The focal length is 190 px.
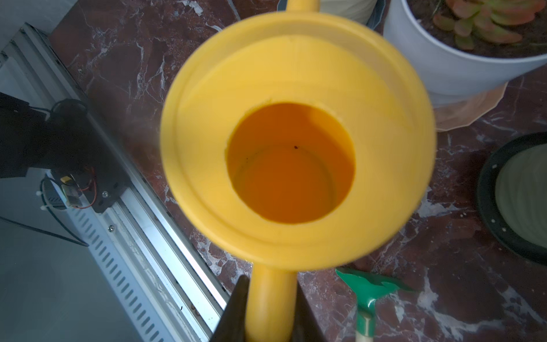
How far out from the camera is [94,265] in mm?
295

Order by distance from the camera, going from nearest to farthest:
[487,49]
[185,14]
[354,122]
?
[354,122]
[487,49]
[185,14]

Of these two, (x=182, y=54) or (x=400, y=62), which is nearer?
(x=400, y=62)

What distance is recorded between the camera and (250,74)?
6.8 cm

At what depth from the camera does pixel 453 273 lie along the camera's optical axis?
0.741 ft

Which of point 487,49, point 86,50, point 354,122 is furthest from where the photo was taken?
point 86,50

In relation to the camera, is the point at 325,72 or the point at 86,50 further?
the point at 86,50

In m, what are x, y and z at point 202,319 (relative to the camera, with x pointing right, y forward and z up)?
(-0.097, 0.262, -0.188)

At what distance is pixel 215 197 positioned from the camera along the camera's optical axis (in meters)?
0.060

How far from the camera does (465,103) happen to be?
23.7 centimetres

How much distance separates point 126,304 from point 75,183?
19.5 centimetres

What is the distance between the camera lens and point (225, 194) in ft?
0.196

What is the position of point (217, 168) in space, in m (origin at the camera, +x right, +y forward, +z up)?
(-0.018, 0.062, 0.001)

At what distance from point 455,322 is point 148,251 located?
0.395 meters

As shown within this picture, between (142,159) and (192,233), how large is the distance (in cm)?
13.8

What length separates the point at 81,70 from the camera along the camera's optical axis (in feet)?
1.126

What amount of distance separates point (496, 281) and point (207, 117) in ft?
1.082

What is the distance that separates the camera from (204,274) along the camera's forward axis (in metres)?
0.267

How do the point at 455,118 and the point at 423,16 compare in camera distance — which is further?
the point at 455,118

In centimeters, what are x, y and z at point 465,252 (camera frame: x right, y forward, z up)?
(21.4, 22.6, -8.5)

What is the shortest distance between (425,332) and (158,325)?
0.338 metres

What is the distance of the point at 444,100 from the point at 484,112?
7.6 centimetres

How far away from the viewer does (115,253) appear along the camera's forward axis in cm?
29.1
